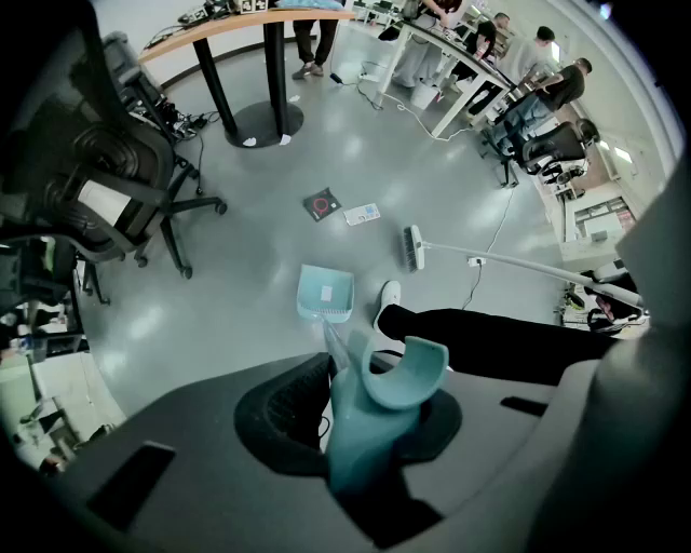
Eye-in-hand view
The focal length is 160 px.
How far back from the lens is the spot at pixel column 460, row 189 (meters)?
About 1.106 m.
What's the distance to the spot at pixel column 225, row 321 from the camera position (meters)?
Estimated at 0.718 m.
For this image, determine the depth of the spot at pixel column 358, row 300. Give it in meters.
About 0.859 m from the camera.
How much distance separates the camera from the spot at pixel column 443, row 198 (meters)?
Depth: 1.048 m.
